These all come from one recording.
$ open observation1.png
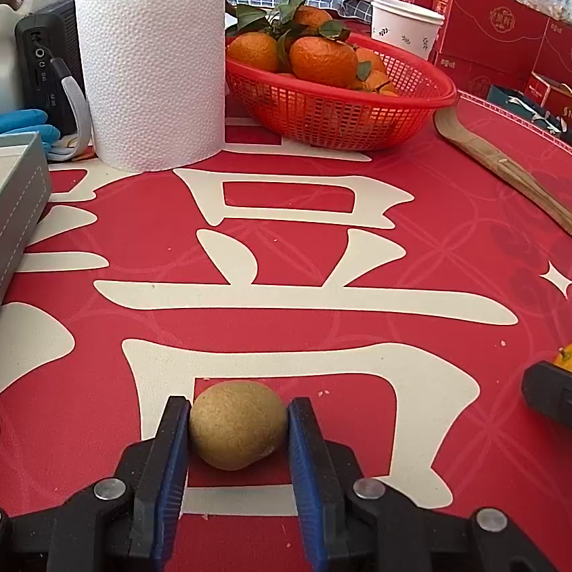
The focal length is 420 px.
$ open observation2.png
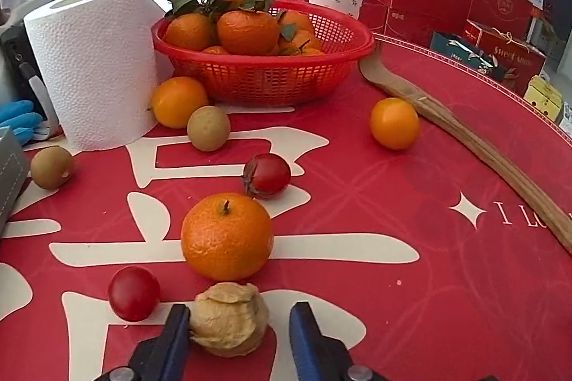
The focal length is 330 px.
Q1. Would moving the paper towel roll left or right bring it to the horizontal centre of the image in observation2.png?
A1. Right.

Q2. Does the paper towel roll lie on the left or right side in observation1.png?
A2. Left.

